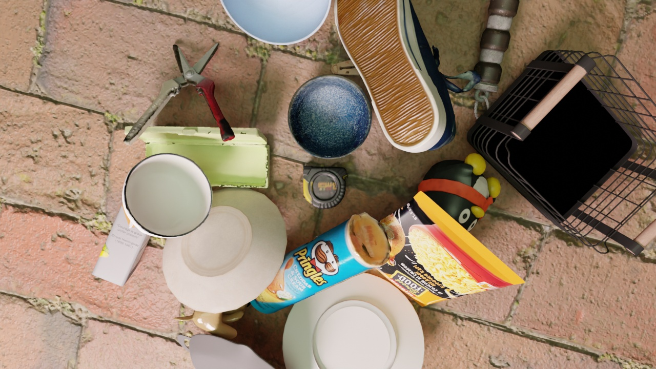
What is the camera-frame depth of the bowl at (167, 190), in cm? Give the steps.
Edges: (121, 195), (212, 195)
Actual span across the view ≈ 12.4 cm
Apparent span = 212 - 121 = 91 px
Focal length ≈ 470 px
Distance from the camera = focal length × actual span / apparent span = 470 × 12.4 / 91 = 64.0 cm
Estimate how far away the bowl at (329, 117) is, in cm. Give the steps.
Edges: (287, 117), (371, 117)
Actual span across the view ≈ 11.8 cm
Apparent span = 371 - 287 = 84 px
Distance from the camera = focal length × actual span / apparent span = 470 × 11.8 / 84 = 66.0 cm
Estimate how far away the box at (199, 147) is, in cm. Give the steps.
Edges: (145, 155), (269, 158)
Actual span across the view ≈ 18.0 cm
Apparent span = √((269 - 145)² + (158 - 155)²) = 124 px
Distance from the camera = focal length × actual span / apparent span = 470 × 18.0 / 124 = 68.2 cm
